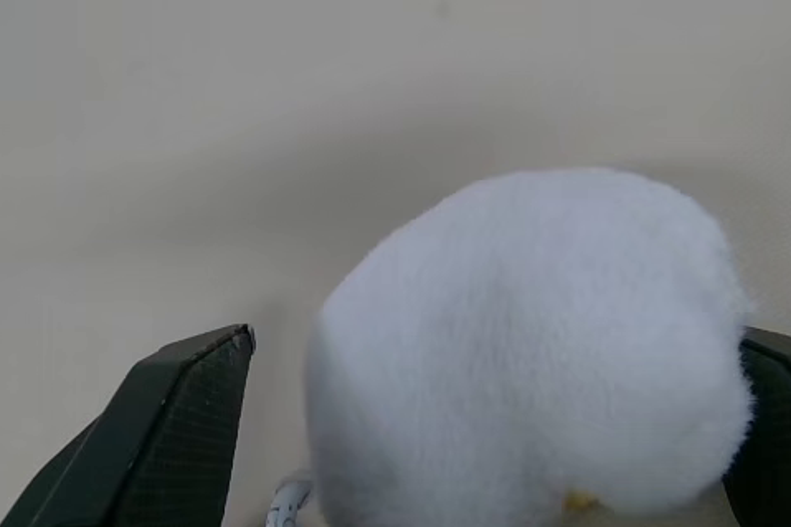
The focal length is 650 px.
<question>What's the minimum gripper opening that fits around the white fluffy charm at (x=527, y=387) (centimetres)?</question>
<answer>4.2cm</answer>
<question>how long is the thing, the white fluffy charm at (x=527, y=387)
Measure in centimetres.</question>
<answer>6.2cm</answer>
